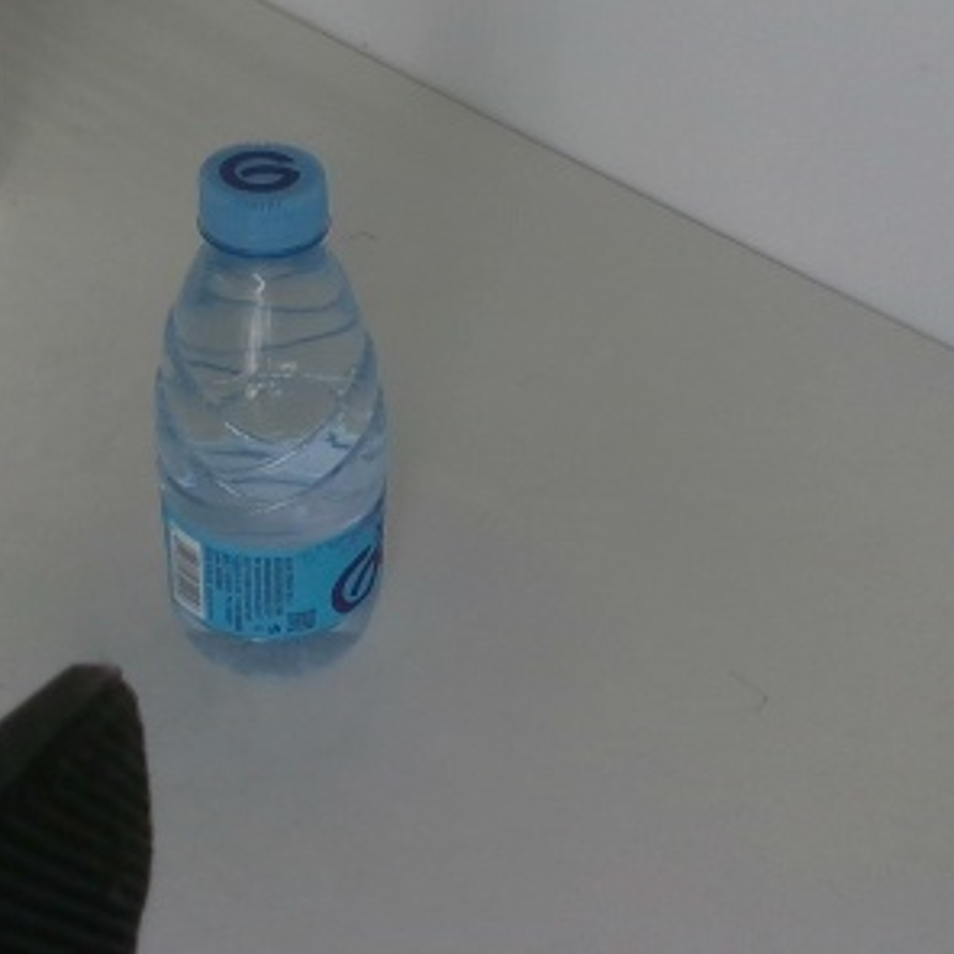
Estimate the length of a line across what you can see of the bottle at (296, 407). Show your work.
Real size ≈ 5.8 cm
Edge pixels: (156, 407), (381, 407)
Size in the image = 381 − 156 = 225 px
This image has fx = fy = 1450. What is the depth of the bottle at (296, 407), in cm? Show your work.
Depth = focal length × real size ÷ size in the image = 1450 × 5.8 ÷ 225 = 37.4 cm
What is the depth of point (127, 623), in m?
0.447
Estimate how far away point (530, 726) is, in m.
0.430
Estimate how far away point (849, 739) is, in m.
0.438
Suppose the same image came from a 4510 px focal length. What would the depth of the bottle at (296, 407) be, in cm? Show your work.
Depth = focal length × real size ÷ size in the image = 4510 × 5.8 ÷ 225 = 116.3 cm
